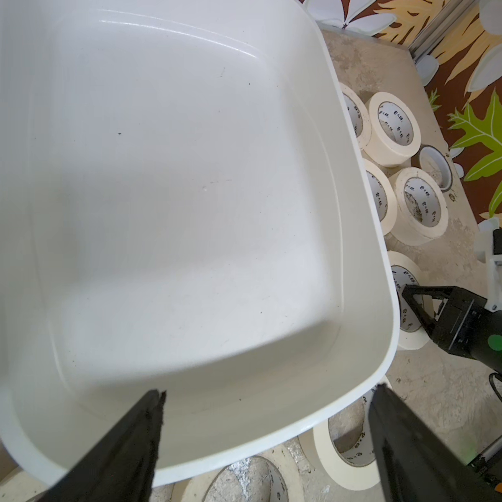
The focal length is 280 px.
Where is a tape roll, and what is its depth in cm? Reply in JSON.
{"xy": [405, 138], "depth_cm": 50.2}
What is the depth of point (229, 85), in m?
0.391
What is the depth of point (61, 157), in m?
0.278
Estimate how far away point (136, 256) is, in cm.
28.3
